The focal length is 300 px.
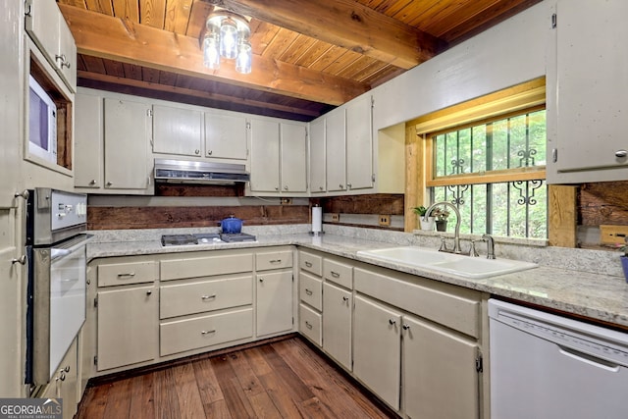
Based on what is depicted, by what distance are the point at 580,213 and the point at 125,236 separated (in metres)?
3.27

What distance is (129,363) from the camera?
2174 mm

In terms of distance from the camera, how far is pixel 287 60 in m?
2.51

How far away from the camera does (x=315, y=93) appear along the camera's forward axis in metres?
2.70

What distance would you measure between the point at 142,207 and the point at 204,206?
547 mm

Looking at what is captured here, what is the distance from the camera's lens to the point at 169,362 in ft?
7.67

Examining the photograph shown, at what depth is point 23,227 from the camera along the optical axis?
106 cm

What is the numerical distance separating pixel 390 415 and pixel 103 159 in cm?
278

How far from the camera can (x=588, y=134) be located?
125cm

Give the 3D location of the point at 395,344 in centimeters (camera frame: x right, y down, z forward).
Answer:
(46, 76, 171)

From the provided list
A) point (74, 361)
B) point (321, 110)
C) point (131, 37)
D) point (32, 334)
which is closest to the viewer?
point (32, 334)

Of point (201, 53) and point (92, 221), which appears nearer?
point (201, 53)

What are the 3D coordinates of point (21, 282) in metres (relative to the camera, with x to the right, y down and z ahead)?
(-1.01, 0.25, 1.04)

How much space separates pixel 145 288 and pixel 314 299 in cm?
129

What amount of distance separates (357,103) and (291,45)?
72cm

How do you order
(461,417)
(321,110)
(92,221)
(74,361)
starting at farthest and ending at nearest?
(321,110) > (92,221) > (74,361) > (461,417)

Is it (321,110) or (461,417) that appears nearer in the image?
(461,417)

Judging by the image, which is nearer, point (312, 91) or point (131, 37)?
point (131, 37)

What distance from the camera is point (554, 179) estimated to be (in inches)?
54.0

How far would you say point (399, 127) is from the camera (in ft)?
8.20

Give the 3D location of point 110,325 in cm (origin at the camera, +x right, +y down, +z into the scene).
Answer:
(-143, 81, 212)

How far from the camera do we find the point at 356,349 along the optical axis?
6.63ft

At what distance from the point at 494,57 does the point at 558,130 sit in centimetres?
55
